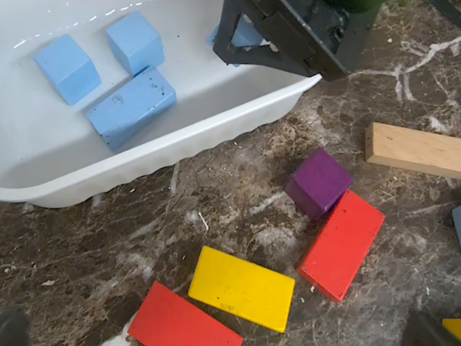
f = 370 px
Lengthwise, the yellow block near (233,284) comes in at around 5.8 cm.
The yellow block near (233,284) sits 22.3 cm from the camera.
